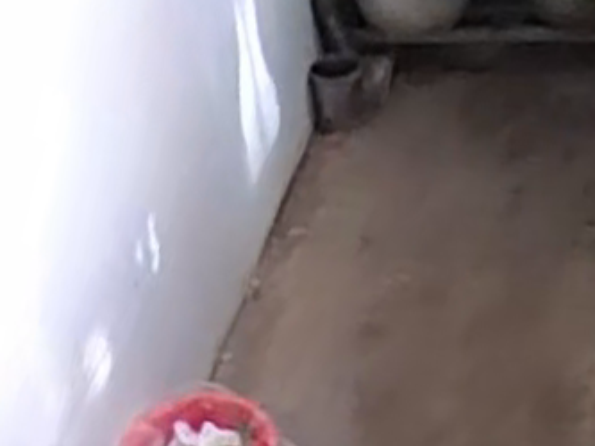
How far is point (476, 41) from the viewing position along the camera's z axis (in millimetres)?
2406

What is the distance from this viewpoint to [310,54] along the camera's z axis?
2.519m

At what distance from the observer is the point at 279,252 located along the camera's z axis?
7.089 feet

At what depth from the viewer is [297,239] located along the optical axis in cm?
229.7

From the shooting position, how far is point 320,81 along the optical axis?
247.7 centimetres

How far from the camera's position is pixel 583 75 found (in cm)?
247.0

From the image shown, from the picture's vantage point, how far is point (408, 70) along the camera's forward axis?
8.238 feet

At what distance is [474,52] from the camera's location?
95.83 inches

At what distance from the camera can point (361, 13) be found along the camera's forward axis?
8.289 feet
